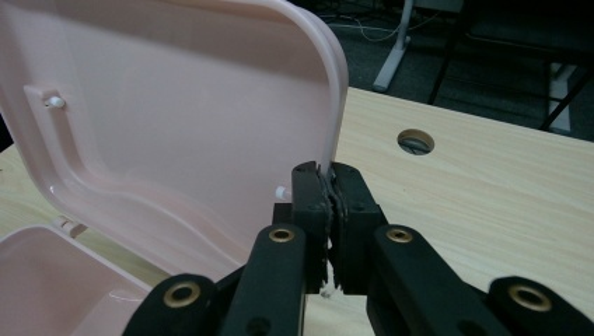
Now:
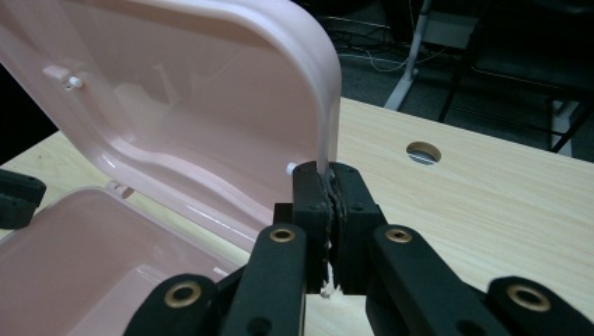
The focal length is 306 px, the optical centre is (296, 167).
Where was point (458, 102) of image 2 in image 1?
[453, 71]
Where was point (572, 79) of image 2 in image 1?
[572, 41]
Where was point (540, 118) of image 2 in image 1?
[537, 82]
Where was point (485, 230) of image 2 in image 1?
[482, 226]
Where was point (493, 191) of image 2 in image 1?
[490, 181]
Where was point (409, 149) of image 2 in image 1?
[400, 137]
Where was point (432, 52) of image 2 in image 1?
[424, 17]
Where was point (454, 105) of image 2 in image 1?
[449, 75]
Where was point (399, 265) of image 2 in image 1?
on the gripper
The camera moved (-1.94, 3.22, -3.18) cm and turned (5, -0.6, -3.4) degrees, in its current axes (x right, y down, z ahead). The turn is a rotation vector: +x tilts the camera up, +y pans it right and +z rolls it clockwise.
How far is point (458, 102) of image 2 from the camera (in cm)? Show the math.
Same point in image 1: (453, 71)
Lens distortion: small
Corrected for the turn = (453, 71) rotated by (-5, 0.6, 3.4) degrees = (458, 108)
Disparity in y = 108 − 102 = 6 px, too small to triangulate
Depth ≈ 160.9 cm
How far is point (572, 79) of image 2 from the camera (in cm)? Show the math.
Same point in image 1: (572, 41)
Lens distortion: small
Corrected for the turn = (572, 41) rotated by (-5, 0.6, 3.4) degrees = (576, 86)
Disparity in y = 86 − 79 = 7 px, too small to triangulate
Depth ≈ 97.8 cm
